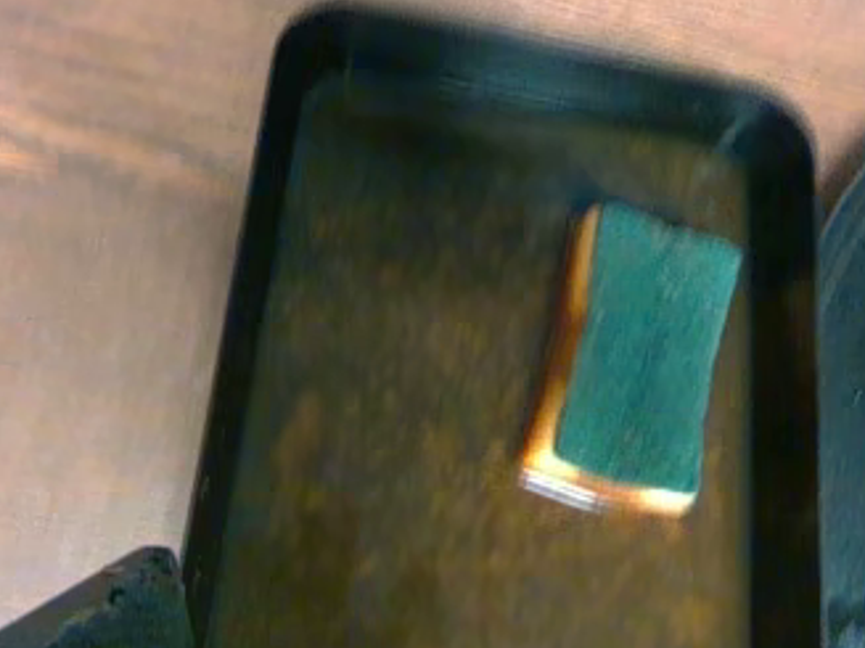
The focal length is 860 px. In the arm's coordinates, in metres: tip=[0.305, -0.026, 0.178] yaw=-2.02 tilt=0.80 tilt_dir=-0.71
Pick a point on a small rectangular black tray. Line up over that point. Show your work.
Small rectangular black tray: pixel (451, 622)
Where the gripper would land: (371, 575)
Error right in the image ≈ 0.024 m
Error up in the image ≈ -0.014 m
Image right, in the arm's axes = (cos(yaw), sin(yaw)) = (cos(-2.02), sin(-2.02)) = (-0.434, -0.901)
Image up, in the arm's axes = (-sin(yaw), cos(yaw)) = (0.901, -0.434)
Move = error right × image right + error up × image up = 0.024 × (-0.434, -0.901) + (-0.014) × (0.901, -0.434) = (-0.023, -0.016) m
Goal = tip + move = (0.305, -0.026) + (-0.023, -0.016) = (0.282, -0.042) m
Distance to move = √((-0.023)² + (-0.016)²) = 0.028 m
Lined up already (within 0.02 m)? 0.028 ≥ 0.02, so no
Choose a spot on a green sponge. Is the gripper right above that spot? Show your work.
Green sponge: pixel (615, 450)
Where the gripper would land: (371, 575)
Error right in the image ≈ 0.069 m
Error up in the image ≈ 0.038 m
Image right, in the arm's axes = (cos(yaw), sin(yaw)) = (cos(-2.02), sin(-2.02)) = (-0.434, -0.901)
Image up, in the arm's axes = (-sin(yaw), cos(yaw)) = (0.901, -0.434)
Move = error right × image right + error up × image up = 0.069 × (-0.434, -0.901) + 0.038 × (0.901, -0.434) = (0.004, -0.079) m
Goal = tip + move = (0.305, -0.026) + (0.004, -0.079) = (0.309, -0.105) m
Distance to move = √(0.004² + (-0.079)²) = 0.079 m
Lined up (within 0.02 m)? 0.079 ≥ 0.02, so no
